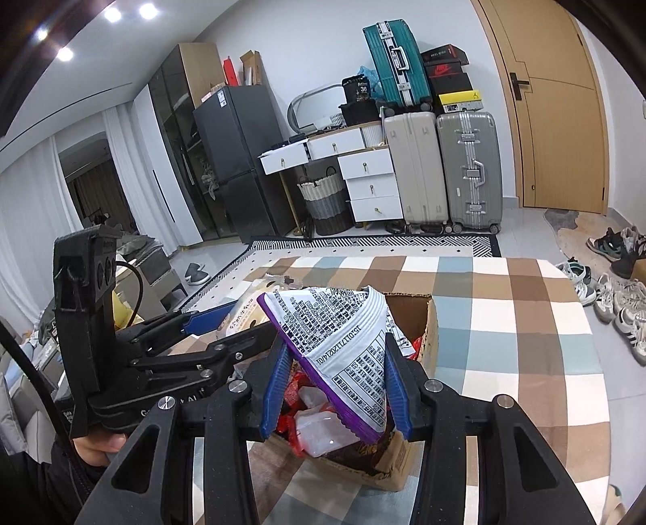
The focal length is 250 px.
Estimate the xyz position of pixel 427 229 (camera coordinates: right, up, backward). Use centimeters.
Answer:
(76.5, 41.3, -193.1)

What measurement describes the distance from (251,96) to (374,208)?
2036 millimetres

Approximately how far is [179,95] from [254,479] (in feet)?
13.286

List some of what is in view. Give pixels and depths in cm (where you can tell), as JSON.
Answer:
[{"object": "black cable", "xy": [141, 289]}, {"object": "black fridge", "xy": [238, 158], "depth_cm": 243.3}]

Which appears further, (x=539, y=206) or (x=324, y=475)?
(x=539, y=206)

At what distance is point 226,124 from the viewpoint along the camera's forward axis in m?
2.211

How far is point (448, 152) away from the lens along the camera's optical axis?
152.6 centimetres

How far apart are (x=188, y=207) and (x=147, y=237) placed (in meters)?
1.831

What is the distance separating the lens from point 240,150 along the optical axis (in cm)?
236.3

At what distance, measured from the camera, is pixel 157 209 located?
338.6 cm

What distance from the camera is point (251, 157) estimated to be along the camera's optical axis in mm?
2385

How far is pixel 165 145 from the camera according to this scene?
2792 millimetres

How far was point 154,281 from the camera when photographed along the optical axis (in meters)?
1.787

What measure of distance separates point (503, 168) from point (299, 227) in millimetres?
2484

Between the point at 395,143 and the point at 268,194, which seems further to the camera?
the point at 268,194

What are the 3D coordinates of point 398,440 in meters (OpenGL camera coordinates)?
(0.045, -0.113, -0.144)

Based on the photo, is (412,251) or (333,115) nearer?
(412,251)

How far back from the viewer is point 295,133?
8.737 feet
